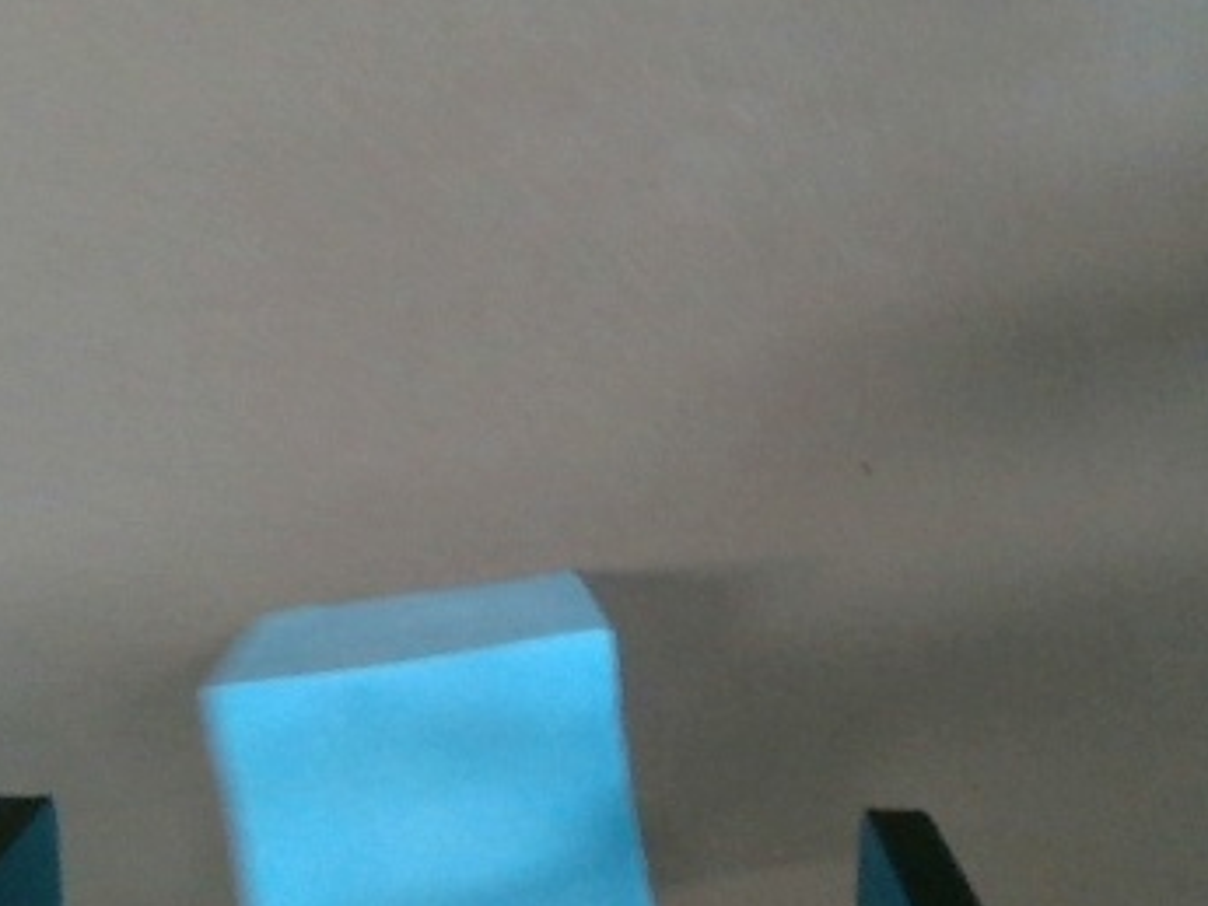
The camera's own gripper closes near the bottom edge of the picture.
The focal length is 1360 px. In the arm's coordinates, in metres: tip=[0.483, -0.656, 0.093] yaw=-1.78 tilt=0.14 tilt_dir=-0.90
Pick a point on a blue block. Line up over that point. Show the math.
Blue block: pixel (421, 746)
Where the gripper would land: (458, 843)
Gap right in the image ~ -0.005 m
Gap up in the image ~ 0.012 m
Image right, in the arm's axes = (cos(yaw), sin(yaw)) = (cos(-1.78), sin(-1.78)) = (-0.208, -0.978)
Image up, in the arm's axes = (-sin(yaw), cos(yaw)) = (0.978, -0.208)
Move = gap right * image right + gap up * image up = -0.005 * (-0.208, -0.978) + 0.012 * (0.978, -0.208) = (0.013, 0.002) m
New position = tip + move = (0.483, -0.656) + (0.013, 0.002) = (0.496, -0.654) m
Length of the move = sqrt(0.013**2 + 0.002**2) = 0.013 m
Lined up already (within 0.02 m)? 0.013 < 0.02, so yes
